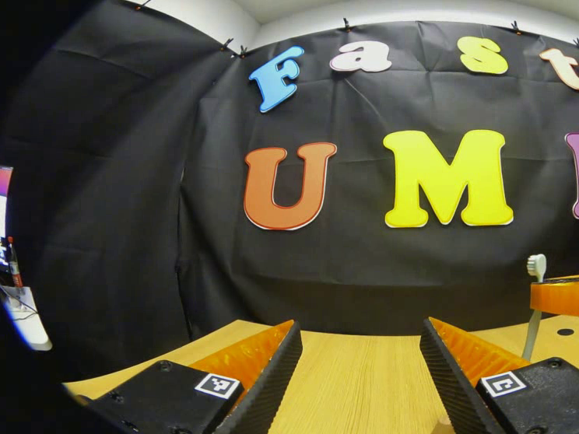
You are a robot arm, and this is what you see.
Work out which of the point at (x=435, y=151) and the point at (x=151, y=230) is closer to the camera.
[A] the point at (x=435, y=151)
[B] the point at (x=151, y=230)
A
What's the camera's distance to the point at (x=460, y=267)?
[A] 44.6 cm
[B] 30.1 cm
A
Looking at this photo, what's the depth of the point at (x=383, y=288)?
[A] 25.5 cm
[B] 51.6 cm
B
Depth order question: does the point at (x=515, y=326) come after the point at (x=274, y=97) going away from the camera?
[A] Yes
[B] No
B
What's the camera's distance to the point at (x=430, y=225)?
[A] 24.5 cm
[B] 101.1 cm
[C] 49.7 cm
C
